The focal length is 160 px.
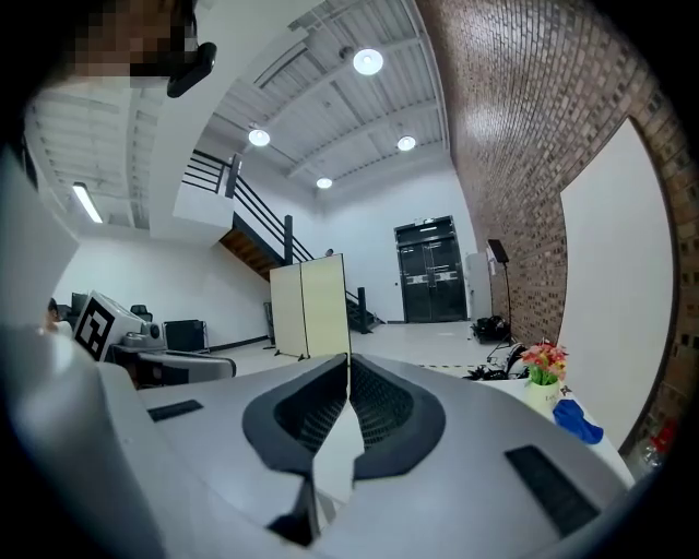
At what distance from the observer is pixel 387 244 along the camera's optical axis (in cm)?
553.0

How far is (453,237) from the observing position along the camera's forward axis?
453.5cm

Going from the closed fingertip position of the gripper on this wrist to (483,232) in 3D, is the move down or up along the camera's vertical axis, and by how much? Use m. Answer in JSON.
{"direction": "up", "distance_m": 1.071}

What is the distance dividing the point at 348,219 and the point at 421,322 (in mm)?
4549

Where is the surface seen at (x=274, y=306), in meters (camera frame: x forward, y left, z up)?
(3.232, 1.567, -0.664)

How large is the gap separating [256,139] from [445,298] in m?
6.840

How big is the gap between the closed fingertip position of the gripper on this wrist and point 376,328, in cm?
516.0

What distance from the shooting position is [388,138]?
4399mm

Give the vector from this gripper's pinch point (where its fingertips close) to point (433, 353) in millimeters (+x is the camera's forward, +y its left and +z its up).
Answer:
(2458, -1477, -1338)

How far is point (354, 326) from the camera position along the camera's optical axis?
4.723m

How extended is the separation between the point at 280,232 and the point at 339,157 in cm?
367.9

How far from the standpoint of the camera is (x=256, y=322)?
4.003 meters

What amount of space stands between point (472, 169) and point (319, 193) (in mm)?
5950

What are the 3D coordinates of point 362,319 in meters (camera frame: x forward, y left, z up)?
(4.460, -0.341, -1.245)

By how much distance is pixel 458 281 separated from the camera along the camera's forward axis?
14.587 ft

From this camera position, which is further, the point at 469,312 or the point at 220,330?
the point at 469,312

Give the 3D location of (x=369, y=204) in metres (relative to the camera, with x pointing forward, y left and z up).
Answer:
(5.865, -0.747, 2.619)

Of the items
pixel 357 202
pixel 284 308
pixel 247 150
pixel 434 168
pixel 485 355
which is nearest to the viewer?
pixel 485 355

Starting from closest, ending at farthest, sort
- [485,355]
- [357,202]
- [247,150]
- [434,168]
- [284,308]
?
[485,355] < [284,308] < [247,150] < [434,168] < [357,202]

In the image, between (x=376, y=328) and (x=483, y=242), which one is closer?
(x=483, y=242)

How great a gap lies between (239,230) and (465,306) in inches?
243.28

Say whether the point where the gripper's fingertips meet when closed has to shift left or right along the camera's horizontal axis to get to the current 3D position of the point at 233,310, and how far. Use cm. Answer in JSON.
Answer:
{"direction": "left", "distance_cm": 288.8}

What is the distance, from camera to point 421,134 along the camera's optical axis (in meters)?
4.193

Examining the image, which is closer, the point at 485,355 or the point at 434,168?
the point at 485,355

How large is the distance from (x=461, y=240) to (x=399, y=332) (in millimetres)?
3304

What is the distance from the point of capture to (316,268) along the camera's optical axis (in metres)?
2.781

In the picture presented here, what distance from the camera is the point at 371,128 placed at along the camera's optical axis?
3.751 meters
